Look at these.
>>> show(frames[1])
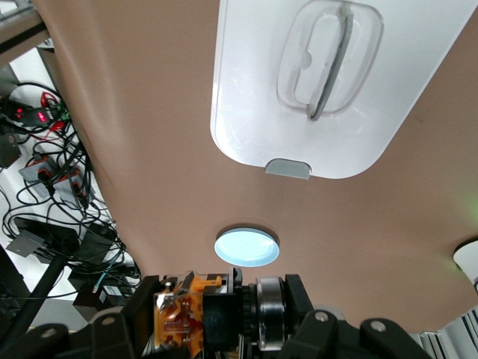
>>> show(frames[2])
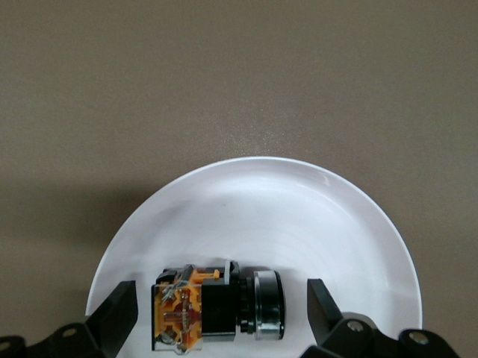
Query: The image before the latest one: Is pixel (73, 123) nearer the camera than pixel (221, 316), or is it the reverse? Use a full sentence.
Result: The nearer to the camera, of pixel (73, 123) and pixel (221, 316), is pixel (221, 316).
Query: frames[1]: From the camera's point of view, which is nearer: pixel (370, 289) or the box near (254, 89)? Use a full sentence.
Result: Of pixel (370, 289) and the box near (254, 89), the one in front from the camera's view is the box near (254, 89).
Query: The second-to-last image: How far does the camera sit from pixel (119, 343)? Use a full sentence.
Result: The camera depth at pixel (119, 343) is 9.2 cm.
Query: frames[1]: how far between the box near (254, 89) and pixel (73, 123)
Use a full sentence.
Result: In the real scene, the box near (254, 89) and pixel (73, 123) are separated by 43.3 cm, point to point.
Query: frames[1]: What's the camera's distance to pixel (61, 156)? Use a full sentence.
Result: Pixel (61, 156) has a depth from the camera of 65.9 cm.
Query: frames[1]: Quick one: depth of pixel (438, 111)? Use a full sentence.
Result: Seen from the camera, pixel (438, 111) lies at a depth of 50.0 cm.
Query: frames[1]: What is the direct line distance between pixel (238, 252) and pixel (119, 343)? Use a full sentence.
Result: distance from pixel (238, 252) to pixel (119, 343) is roughly 77.2 cm
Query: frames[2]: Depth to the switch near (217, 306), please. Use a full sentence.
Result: The camera sees the switch near (217, 306) at a depth of 14.5 cm.
